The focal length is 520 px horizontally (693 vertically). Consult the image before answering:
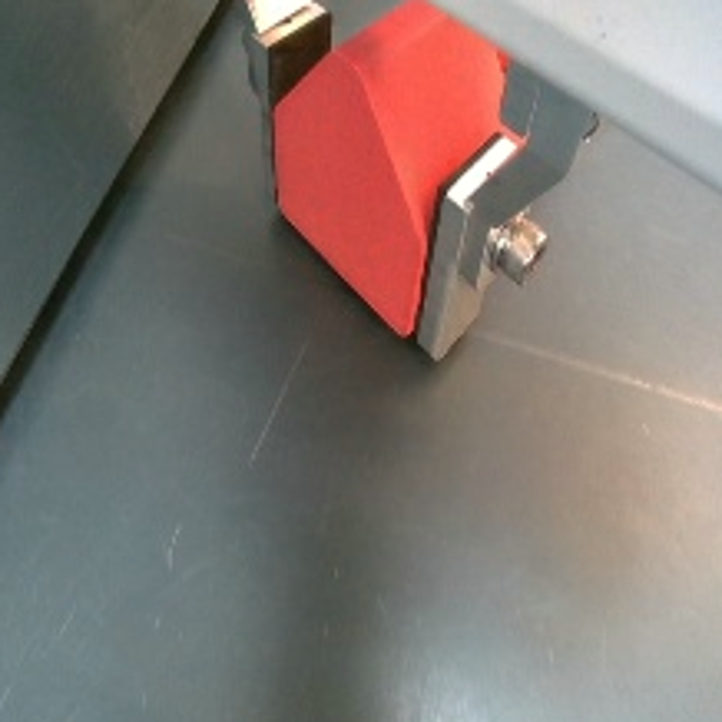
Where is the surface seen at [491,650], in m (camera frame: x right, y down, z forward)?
(0.028, 0.047, 0.115)

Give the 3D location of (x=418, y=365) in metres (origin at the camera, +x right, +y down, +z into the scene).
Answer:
(0.016, 0.001, 0.143)

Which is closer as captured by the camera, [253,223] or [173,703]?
[173,703]

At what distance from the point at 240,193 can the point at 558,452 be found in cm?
11.1

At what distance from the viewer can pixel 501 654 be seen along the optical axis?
0.376ft

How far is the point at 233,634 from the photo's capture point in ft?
0.369

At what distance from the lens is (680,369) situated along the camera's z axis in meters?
0.147

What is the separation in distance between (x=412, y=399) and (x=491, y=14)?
3.20 inches

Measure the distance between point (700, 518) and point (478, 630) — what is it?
0.060m

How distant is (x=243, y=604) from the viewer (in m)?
0.115

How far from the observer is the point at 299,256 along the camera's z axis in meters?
0.156

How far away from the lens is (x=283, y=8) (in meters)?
0.134

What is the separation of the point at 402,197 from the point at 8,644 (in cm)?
11.4

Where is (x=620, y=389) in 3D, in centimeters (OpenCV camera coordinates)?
(7.0, 0.6, 14.3)

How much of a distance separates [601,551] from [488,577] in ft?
0.091

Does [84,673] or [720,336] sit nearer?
[84,673]

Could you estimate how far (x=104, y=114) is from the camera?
154mm

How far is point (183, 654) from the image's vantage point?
110mm

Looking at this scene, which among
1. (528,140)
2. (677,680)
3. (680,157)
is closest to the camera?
(680,157)

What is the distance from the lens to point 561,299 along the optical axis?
15.5 centimetres

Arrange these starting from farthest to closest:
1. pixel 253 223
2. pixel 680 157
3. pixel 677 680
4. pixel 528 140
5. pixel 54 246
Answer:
pixel 253 223, pixel 54 246, pixel 677 680, pixel 528 140, pixel 680 157

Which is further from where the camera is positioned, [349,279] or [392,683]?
[349,279]

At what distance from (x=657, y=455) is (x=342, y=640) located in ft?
0.285
